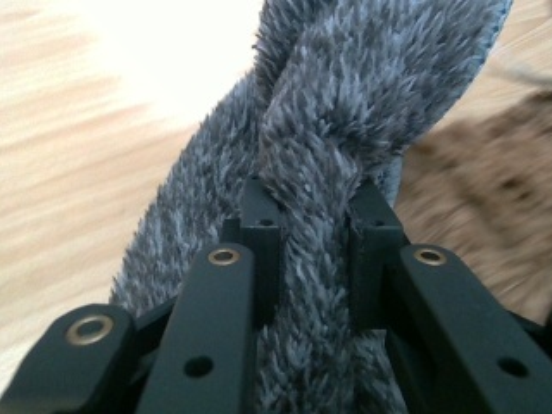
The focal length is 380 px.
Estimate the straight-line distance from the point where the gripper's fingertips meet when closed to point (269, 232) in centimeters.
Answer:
3.1

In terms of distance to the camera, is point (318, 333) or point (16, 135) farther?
point (16, 135)

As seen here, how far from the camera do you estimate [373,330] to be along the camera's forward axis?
86mm

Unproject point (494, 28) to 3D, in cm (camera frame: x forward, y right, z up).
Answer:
(9.9, 5.9, 4.8)

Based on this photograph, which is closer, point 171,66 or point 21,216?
point 21,216

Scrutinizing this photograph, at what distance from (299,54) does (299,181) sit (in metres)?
0.035

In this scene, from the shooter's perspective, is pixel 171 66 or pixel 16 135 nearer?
pixel 16 135

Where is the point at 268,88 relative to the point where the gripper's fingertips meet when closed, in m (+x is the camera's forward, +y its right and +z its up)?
(0.004, -0.014, 0.038)

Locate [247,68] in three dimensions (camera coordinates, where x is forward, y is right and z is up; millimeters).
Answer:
(280, -21, 104)

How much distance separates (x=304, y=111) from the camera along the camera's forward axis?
9.4 cm

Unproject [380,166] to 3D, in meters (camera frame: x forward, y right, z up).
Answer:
(0.105, 0.029, 0.011)

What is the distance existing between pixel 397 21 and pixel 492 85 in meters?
0.240

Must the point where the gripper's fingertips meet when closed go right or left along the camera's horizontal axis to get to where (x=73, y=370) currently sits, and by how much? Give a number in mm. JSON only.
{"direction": "left", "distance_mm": 40}

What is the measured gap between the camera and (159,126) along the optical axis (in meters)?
0.246

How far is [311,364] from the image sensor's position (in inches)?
3.25

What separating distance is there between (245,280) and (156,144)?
7.52 inches

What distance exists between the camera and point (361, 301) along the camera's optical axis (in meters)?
0.084

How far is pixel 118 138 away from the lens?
239mm

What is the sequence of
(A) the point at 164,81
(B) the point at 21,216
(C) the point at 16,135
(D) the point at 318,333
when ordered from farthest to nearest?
1. (A) the point at 164,81
2. (C) the point at 16,135
3. (B) the point at 21,216
4. (D) the point at 318,333

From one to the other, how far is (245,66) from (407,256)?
9.45 inches

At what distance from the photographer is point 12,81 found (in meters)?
0.256

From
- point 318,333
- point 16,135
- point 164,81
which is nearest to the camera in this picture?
point 318,333

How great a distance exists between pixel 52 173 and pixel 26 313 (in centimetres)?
8.3

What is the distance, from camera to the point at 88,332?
0.204 feet

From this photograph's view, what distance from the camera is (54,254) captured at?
0.199 metres

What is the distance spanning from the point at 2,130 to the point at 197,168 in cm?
18.2

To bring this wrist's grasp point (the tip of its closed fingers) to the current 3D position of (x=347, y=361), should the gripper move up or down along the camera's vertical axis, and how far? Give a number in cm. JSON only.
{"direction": "down", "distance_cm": 3.3}
